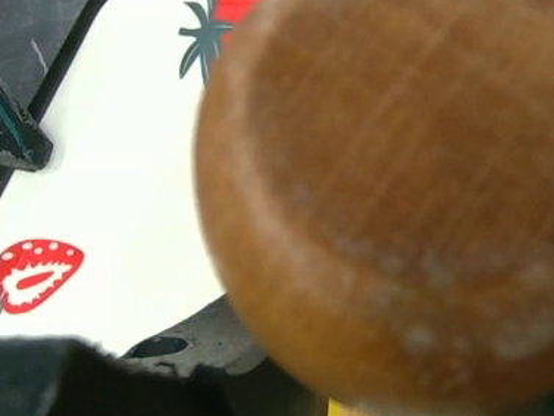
the point at (216,318) rearward offset from the point at (551,91): 4.4 centimeters
camera depth of the point at (34,112): 30.3 centimeters
closest to lens, the point at (169,159) or the point at (53,44): the point at (169,159)
the point at (25,256) z-depth: 28.7 centimeters
the point at (191,277) distance from lens: 25.4 centimeters
Euclidean distance the point at (34,112) to the point at (25,256): 6.4 centimeters
range the point at (191,277) to the point at (169,159): 5.2 centimeters
